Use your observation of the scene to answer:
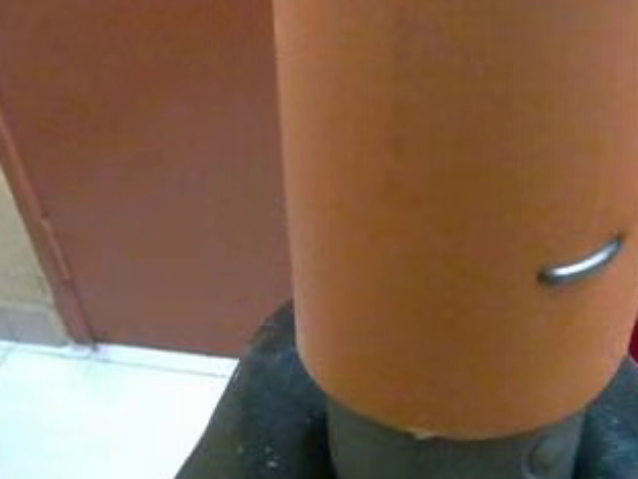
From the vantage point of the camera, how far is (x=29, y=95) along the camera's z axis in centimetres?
100.3

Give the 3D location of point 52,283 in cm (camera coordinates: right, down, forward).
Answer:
(-37.7, 6.4, 119.2)

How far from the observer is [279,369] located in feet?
0.241

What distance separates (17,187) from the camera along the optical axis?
1.097 metres

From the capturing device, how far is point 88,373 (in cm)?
120.4

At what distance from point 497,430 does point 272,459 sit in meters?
0.018

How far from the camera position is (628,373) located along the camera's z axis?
0.231ft

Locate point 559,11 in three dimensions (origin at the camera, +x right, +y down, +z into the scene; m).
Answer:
(0.015, -0.014, 0.052)

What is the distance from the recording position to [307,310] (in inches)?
2.38

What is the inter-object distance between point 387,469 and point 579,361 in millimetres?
16

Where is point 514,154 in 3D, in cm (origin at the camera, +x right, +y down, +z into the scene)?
(1.3, -0.6, 5.5)

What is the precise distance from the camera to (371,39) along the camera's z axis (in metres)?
0.055

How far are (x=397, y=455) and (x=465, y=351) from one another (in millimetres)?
11

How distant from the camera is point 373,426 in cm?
6.0

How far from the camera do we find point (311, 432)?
0.224 feet

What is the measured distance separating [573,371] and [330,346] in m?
0.017
